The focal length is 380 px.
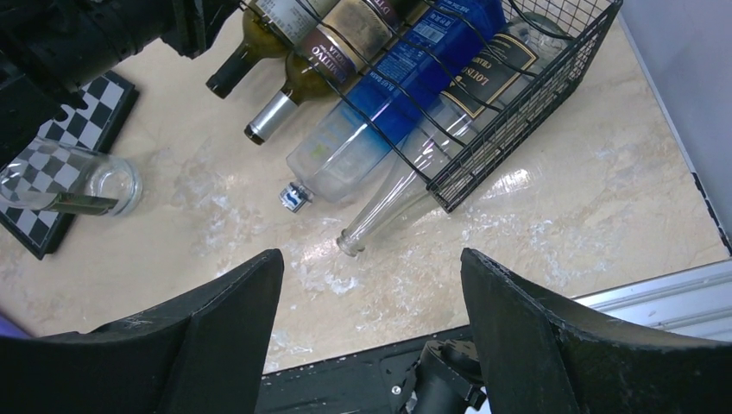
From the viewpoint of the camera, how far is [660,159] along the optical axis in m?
0.379

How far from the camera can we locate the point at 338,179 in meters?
0.420

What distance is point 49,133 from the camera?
0.612 metres

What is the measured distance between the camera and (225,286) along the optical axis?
0.110 metres

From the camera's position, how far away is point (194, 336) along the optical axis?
9.1 centimetres

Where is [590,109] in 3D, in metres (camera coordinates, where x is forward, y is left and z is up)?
(0.403, -0.236, 0.112)

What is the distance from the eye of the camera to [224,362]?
0.345ft

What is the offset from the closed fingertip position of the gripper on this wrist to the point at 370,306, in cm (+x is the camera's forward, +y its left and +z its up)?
(30.1, 0.1, -8.7)

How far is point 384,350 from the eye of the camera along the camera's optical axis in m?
0.437

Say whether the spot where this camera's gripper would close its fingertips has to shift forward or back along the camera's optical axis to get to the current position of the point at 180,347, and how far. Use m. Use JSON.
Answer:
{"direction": "back", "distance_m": 0.062}

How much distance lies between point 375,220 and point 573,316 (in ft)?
1.083

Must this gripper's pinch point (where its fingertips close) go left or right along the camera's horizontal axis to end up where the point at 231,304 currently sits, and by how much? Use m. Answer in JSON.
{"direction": "left", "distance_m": 0.040}

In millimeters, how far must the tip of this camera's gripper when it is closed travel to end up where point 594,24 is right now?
274

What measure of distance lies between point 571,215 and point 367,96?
0.251 m

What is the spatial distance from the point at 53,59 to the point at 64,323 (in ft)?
1.632

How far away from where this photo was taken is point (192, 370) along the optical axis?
9.0 cm

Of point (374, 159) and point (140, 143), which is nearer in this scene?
point (374, 159)

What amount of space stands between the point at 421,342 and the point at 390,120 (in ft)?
0.819

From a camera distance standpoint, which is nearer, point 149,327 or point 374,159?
point 149,327

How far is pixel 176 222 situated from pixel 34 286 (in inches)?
11.94

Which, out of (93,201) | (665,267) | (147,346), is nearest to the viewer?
(147,346)

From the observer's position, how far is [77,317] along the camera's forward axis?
581mm

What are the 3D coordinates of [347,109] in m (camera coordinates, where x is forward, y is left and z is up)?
(0.407, 0.028, 0.111)

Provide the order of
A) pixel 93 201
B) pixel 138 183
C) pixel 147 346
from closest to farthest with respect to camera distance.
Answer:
1. pixel 147 346
2. pixel 93 201
3. pixel 138 183

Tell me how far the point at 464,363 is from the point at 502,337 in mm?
257

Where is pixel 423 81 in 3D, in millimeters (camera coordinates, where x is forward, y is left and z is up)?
(383, -51, 134)

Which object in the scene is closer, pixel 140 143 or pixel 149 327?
pixel 149 327
